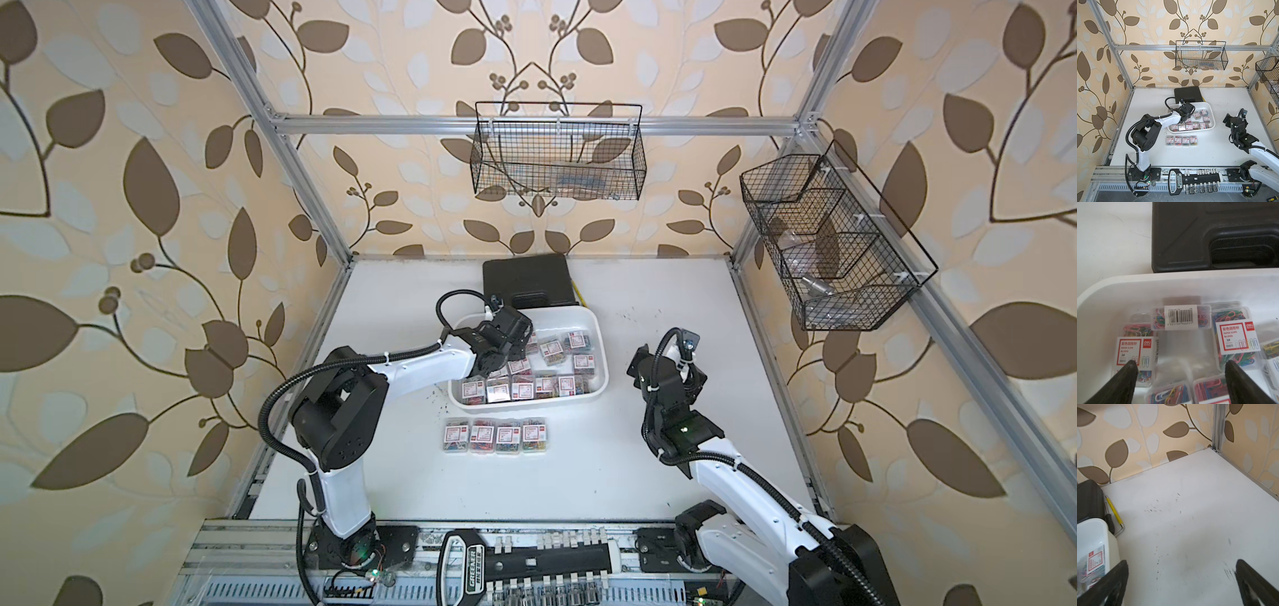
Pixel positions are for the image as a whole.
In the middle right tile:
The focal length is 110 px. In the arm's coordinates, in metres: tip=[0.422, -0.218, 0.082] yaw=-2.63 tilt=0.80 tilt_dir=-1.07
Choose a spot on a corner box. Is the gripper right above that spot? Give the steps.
Corner box: pixel (1134, 352)
Where the gripper would land: (1181, 358)
Error right in the picture: about -0.056 m
Error up in the picture: about 0.007 m
Picture right, in the arm's axes = (cos(yaw), sin(yaw)) = (cos(-2.63), sin(-2.63)) = (-0.872, -0.490)
Picture up, in the arm's axes = (-sin(yaw), cos(yaw)) = (0.490, -0.872)
Move = error right * picture right + error up * picture up = -0.056 * (-0.872, -0.490) + 0.007 * (0.490, -0.872) = (0.052, 0.021) m
Target = tip + move = (0.422, -0.218) + (0.052, 0.021) = (0.474, -0.197) m
Distance to move = sqrt(0.052^2 + 0.021^2) = 0.056 m
Lined up (within 0.02 m)? 0.056 >= 0.02, so no
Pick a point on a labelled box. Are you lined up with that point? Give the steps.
Labelled box: pixel (1237, 340)
Where the gripper would land: (1181, 358)
Error right in the picture: about 0.066 m
Error up in the picture: about 0.020 m
Picture right, in the arm's axes = (cos(yaw), sin(yaw)) = (cos(-2.63), sin(-2.63)) = (-0.872, -0.490)
Picture up, in the arm's axes = (-sin(yaw), cos(yaw)) = (0.490, -0.872)
Move = error right * picture right + error up * picture up = 0.066 * (-0.872, -0.490) + 0.020 * (0.490, -0.872) = (-0.048, -0.050) m
Target = tip + move = (0.422, -0.218) + (-0.048, -0.050) = (0.374, -0.268) m
Distance to move = sqrt((-0.048)^2 + (-0.050)^2) = 0.069 m
Lined up (within 0.02 m)? 0.069 >= 0.02, so no
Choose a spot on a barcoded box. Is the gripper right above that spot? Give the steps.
Barcoded box: pixel (1181, 317)
Where the gripper would land: (1181, 358)
Error right in the picture: about -0.001 m
Error up in the picture: about 0.042 m
Picture right, in the arm's axes = (cos(yaw), sin(yaw)) = (cos(-2.63), sin(-2.63)) = (-0.872, -0.490)
Picture up, in the arm's axes = (-sin(yaw), cos(yaw)) = (0.490, -0.872)
Move = error right * picture right + error up * picture up = -0.001 * (-0.872, -0.490) + 0.042 * (0.490, -0.872) = (0.021, -0.036) m
Target = tip + move = (0.422, -0.218) + (0.021, -0.036) = (0.443, -0.254) m
Distance to move = sqrt(0.021^2 + (-0.036)^2) = 0.042 m
Lined up (within 0.02 m)? 0.042 >= 0.02, so no
